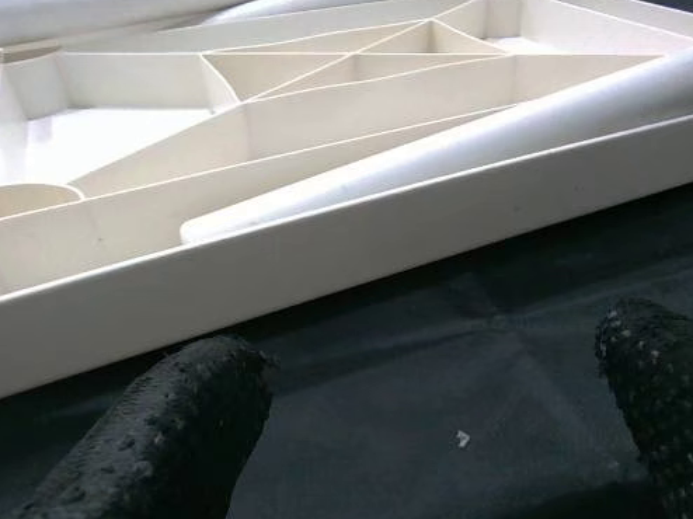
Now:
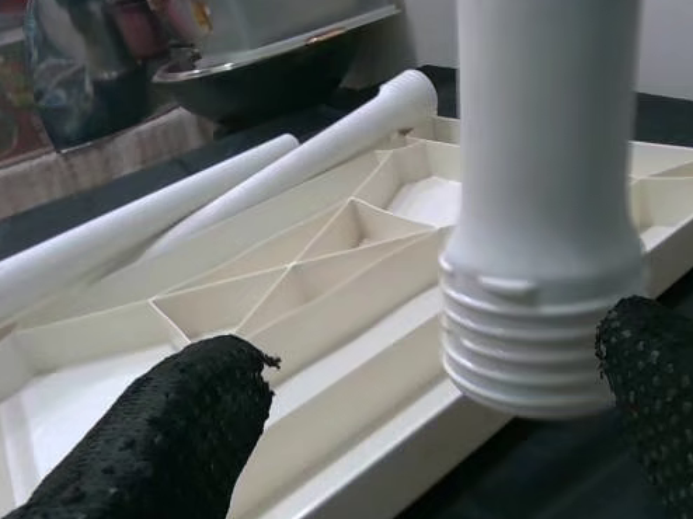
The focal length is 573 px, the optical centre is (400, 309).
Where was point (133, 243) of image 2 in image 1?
[198, 5]
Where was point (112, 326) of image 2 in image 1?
[157, 73]
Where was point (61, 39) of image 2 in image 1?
out of view
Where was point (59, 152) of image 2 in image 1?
out of view
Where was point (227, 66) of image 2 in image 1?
out of view
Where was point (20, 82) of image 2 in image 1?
out of view
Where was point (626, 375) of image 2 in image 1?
on the gripper
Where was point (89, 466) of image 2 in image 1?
on the gripper
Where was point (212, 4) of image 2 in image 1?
out of view
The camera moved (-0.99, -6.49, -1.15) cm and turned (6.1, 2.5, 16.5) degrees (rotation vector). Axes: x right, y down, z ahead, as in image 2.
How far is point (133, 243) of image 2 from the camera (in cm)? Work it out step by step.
Match in image 1: (198, 5)
Lens distortion: small
Corrected for the turn = (198, 5) rotated by (-6.1, -2.5, -16.5) degrees = (111, 144)
Parallax in y = 144 - 243 = -99 px
Pixels from centre = 144 - 309 = -165 px
Depth = (focal length * move down - pixels from centre * move ahead) / parallax = (573 * (-6.49) - (-165) * (-1.15)) / (-99) = (-3718.77 - 189.75) / (-99) = -3908.52 / (-99) = 39.5 cm
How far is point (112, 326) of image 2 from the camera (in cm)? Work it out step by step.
Match in image 1: (157, 73)
Lens distortion: small
Corrected for the turn = (157, 73) rotated by (-6.1, -2.5, -16.5) degrees = (87, 217)
Parallax in y = 217 - 326 = -109 px
Pixels from centre = 217 - 309 = -92 px
Depth = (focal length * move down - pixels from centre * move ahead) / parallax = (573 * (-6.49) - (-92) * (-1.15)) / (-109) = (-3718.77 - 105.8) / (-109) = -3824.57 / (-109) = 35.1 cm
